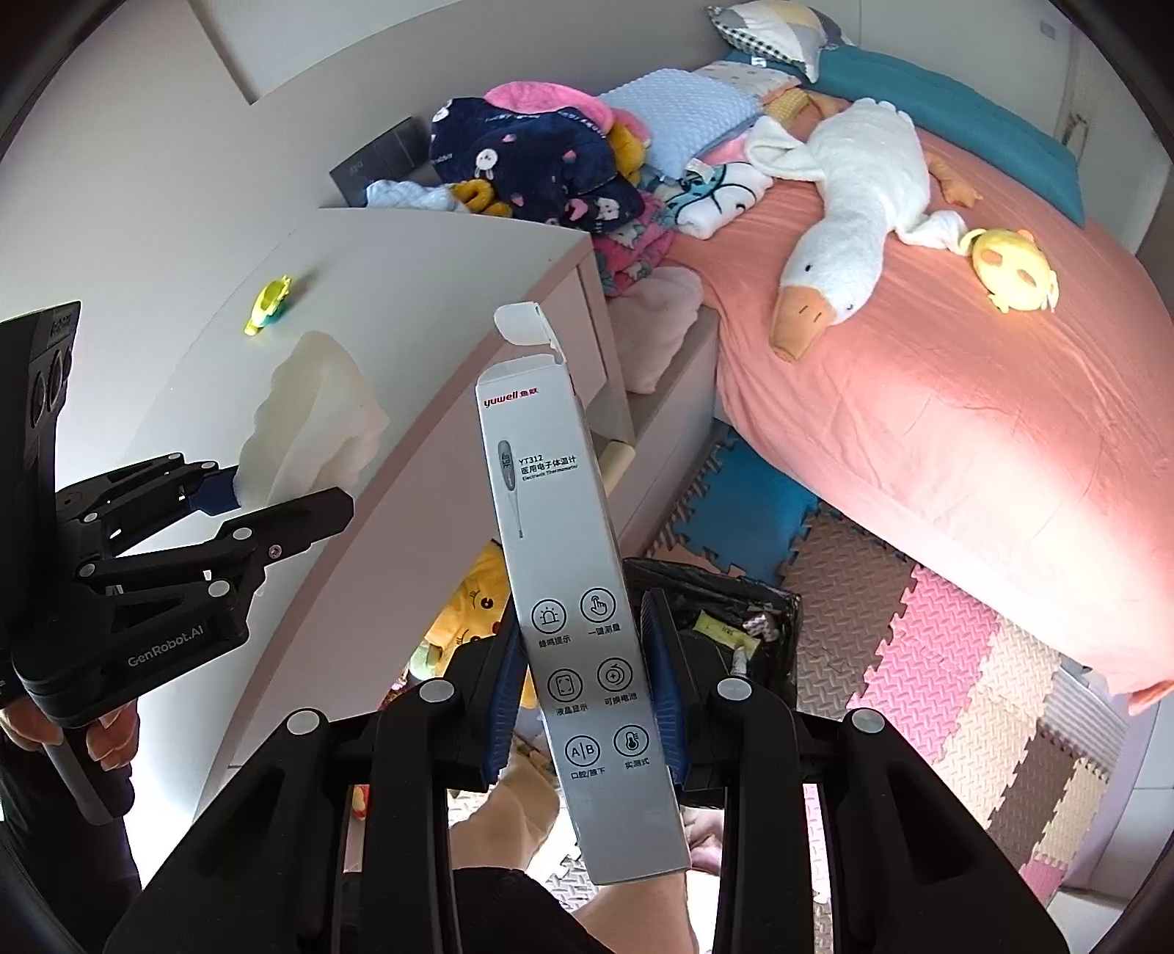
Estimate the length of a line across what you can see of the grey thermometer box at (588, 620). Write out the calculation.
Actual size ≈ 2.6 cm
Endpoints: (523, 636), (630, 611)
Size in pixels = √((630 - 523)² + (636 - 611)²) = 110 px
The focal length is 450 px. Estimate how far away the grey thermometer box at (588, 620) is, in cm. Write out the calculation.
Depth = focal length × actual size / size in pixels = 450 × 2.6 / 110 = 10.6 cm
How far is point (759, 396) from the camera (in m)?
0.74
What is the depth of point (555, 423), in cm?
11.5
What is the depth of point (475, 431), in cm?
31.7
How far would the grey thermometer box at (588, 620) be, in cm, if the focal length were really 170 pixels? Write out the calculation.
Depth = focal length × actual size / size in pixels = 170 × 2.6 / 110 = 4.0 cm
